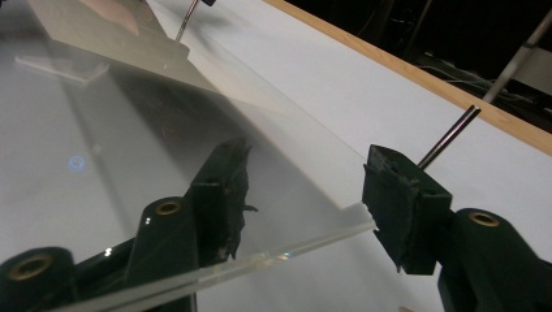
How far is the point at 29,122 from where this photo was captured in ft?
0.657

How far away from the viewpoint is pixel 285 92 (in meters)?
0.268

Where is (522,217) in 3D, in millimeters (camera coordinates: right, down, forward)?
(167, 42, 190)

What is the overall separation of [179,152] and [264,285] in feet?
0.345

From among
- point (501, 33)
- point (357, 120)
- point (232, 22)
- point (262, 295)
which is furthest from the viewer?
point (501, 33)

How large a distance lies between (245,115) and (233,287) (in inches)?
5.48

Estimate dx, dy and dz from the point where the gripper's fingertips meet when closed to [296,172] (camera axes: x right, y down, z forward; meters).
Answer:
(0.005, 0.005, 0.083)

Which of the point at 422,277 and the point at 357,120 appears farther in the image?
the point at 357,120

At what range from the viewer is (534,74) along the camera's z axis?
4.193 ft

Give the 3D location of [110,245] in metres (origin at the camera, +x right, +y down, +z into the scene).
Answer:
(-0.084, 0.046, 0.143)

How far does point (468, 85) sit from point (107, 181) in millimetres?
2050

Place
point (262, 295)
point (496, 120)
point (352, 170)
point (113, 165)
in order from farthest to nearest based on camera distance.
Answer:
point (496, 120) > point (352, 170) > point (113, 165) > point (262, 295)

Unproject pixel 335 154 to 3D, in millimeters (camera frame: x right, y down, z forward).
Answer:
(45, -1, 214)

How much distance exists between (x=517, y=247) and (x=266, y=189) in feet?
0.450

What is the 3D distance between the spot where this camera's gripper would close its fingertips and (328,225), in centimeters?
6.9

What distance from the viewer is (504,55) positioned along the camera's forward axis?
164.5cm

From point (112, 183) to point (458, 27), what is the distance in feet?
7.148

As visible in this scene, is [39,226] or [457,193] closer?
[39,226]

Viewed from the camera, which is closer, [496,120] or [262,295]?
[262,295]

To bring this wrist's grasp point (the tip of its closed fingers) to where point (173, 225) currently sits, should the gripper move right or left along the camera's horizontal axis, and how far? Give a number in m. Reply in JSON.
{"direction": "left", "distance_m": 0.032}

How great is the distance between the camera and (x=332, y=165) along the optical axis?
8.04 inches

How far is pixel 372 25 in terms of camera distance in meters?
1.421

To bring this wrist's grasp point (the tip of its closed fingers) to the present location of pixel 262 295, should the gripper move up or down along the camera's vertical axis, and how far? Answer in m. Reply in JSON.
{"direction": "down", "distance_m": 0.061}

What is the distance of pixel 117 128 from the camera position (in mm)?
205

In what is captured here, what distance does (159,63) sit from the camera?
28.2 cm

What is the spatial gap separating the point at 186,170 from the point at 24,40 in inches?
9.78

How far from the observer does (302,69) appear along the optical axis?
1.005 ft
